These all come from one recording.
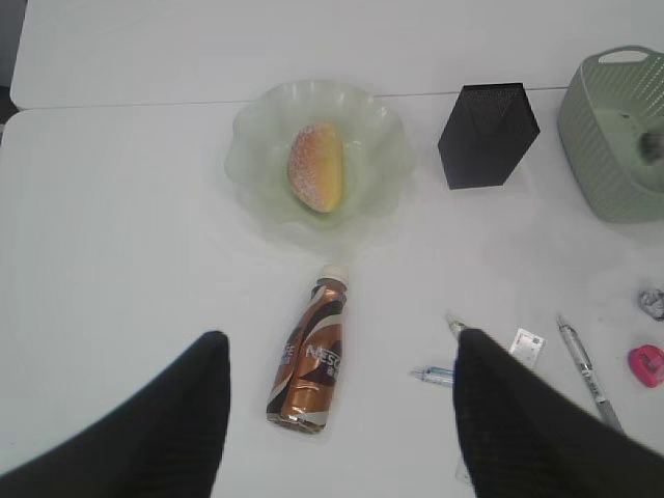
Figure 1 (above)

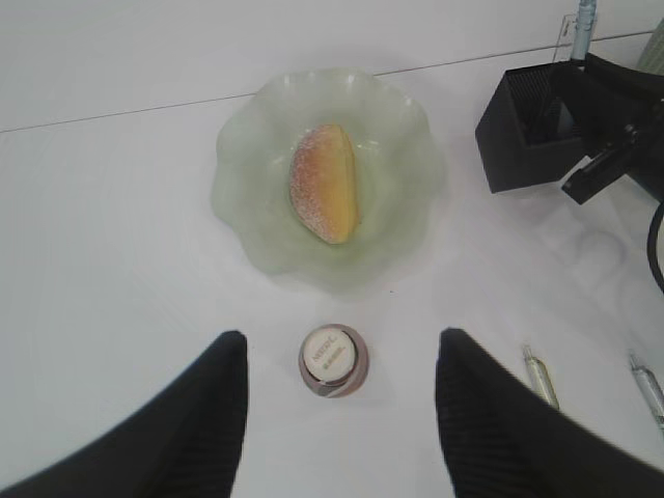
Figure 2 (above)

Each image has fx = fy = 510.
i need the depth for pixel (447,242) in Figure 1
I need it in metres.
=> 0.609
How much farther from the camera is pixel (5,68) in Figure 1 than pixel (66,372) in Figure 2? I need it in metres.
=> 0.746
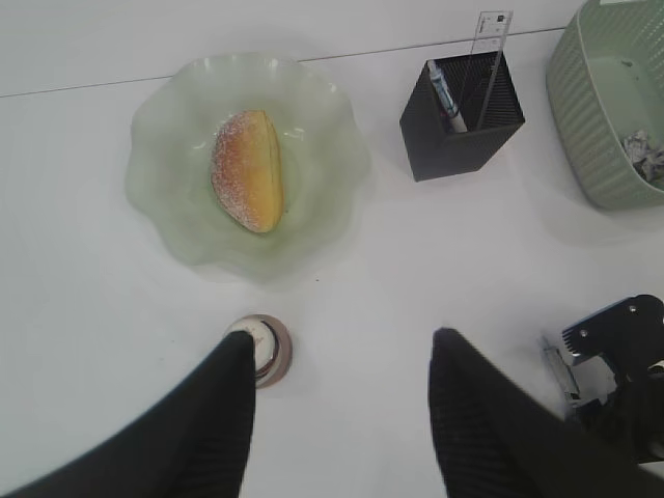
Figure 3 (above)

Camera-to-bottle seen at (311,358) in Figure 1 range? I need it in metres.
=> 0.477
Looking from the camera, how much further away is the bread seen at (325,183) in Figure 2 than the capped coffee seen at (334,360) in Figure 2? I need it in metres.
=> 0.145
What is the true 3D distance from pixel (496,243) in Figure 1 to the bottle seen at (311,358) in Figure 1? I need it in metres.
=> 0.276
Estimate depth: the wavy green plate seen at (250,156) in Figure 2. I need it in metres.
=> 0.508
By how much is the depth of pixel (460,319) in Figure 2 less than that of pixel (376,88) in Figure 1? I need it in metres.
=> 0.226
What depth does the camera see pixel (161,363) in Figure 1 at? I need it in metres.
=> 0.523
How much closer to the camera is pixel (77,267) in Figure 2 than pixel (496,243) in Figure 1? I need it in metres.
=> 0.096
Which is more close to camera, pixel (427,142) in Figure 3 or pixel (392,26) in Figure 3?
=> pixel (427,142) in Figure 3
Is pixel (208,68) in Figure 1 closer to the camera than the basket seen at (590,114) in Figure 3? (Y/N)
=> N
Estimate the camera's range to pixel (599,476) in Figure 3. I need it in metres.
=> 0.064
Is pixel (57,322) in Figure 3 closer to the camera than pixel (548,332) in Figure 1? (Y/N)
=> Y
